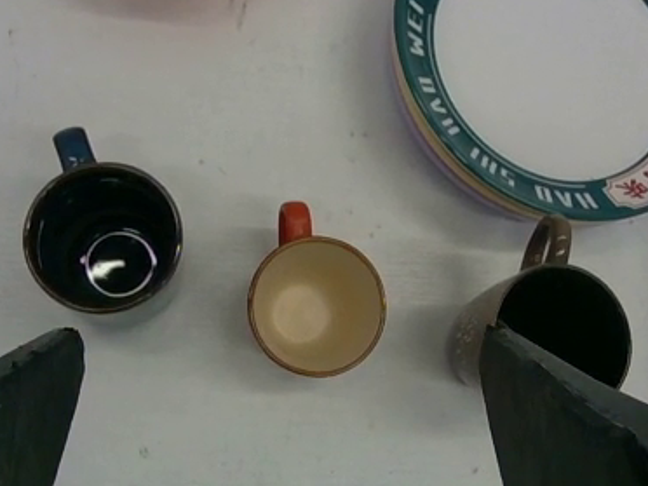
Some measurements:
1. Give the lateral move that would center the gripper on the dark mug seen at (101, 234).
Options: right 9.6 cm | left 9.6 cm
left 9.6 cm
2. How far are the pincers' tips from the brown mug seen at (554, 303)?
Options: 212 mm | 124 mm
212 mm
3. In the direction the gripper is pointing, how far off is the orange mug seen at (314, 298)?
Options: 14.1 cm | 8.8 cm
14.1 cm
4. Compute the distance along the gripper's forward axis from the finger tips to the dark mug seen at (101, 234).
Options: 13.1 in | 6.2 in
6.2 in
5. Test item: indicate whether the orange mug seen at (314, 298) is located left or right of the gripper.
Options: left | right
right
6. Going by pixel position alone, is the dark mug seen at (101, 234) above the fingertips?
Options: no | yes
yes
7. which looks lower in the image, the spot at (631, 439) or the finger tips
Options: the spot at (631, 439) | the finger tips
the spot at (631, 439)
